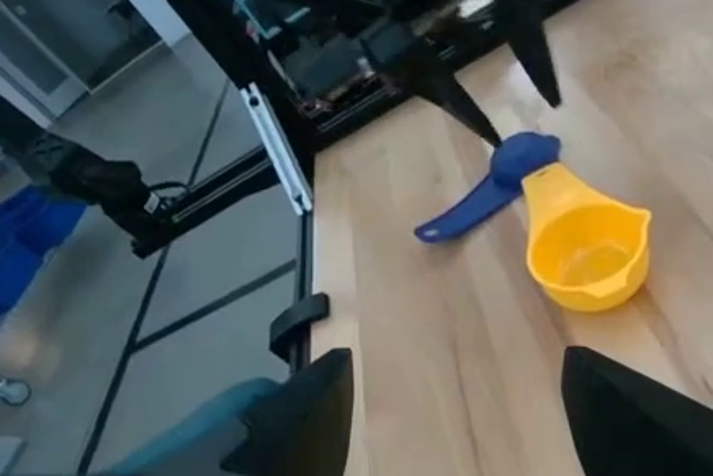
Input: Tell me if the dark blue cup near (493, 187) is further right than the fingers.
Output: yes
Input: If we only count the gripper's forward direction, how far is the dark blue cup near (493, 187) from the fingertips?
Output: 31.4 cm more.
